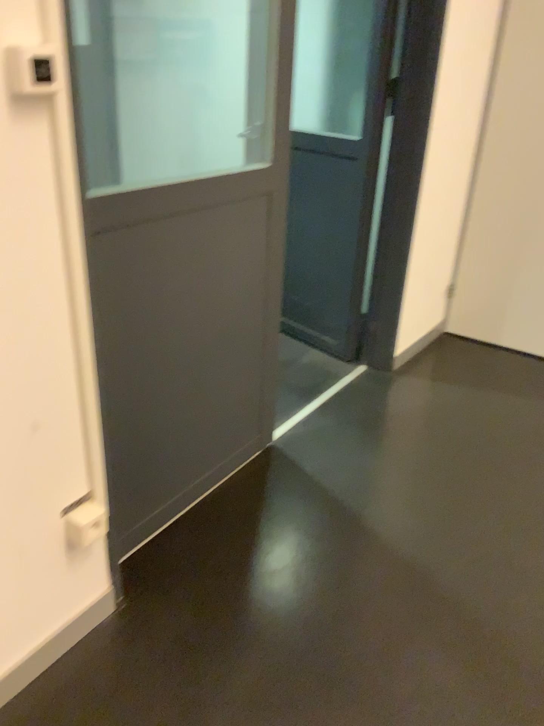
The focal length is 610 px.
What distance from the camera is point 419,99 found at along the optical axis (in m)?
2.44

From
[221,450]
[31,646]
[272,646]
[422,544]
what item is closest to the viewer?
[31,646]

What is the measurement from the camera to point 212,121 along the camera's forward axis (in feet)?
5.10

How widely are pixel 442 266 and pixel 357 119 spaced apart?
832mm

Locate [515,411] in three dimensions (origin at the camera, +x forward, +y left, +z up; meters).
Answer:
(2.63, -1.05, -0.22)

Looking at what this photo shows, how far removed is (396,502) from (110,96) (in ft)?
4.92

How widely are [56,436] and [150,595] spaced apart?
61 cm

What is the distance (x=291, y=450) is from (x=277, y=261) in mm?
737

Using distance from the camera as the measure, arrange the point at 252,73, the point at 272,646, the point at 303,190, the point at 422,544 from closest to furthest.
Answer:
the point at 272,646 → the point at 252,73 → the point at 422,544 → the point at 303,190

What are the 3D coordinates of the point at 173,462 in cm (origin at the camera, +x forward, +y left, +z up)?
(184, 30, -31)

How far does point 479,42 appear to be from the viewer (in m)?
2.57

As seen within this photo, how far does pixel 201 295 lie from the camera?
5.61 ft

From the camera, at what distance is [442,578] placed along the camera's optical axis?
1745mm

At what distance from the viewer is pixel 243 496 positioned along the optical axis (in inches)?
80.4

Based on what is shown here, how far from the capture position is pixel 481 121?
9.45 feet

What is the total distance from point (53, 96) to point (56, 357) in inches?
19.1

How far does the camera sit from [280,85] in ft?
5.69

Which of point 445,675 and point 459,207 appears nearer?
point 445,675

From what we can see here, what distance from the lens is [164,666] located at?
1438mm

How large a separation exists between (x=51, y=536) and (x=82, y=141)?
0.84 metres

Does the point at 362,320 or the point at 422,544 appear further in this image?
the point at 362,320

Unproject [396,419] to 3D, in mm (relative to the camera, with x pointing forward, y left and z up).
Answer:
(2516, -513, -244)
